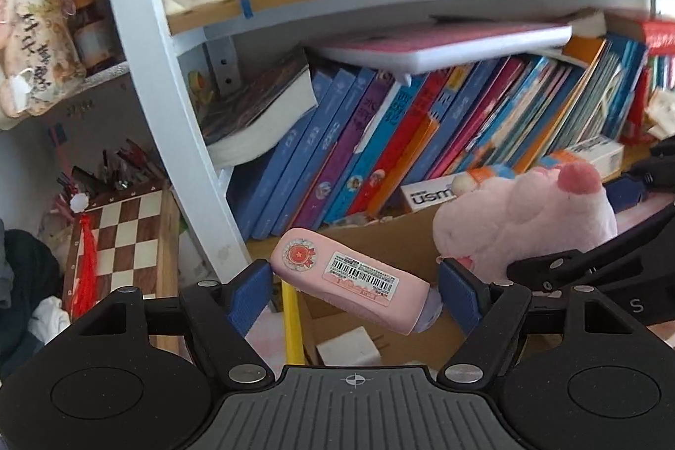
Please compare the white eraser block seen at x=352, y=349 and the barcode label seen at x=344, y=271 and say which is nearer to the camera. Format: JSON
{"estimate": "barcode label"}
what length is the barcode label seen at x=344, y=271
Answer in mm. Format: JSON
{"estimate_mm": 28}
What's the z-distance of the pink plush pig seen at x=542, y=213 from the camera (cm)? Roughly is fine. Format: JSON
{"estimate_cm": 16}
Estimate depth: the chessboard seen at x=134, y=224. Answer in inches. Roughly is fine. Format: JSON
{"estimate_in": 14}
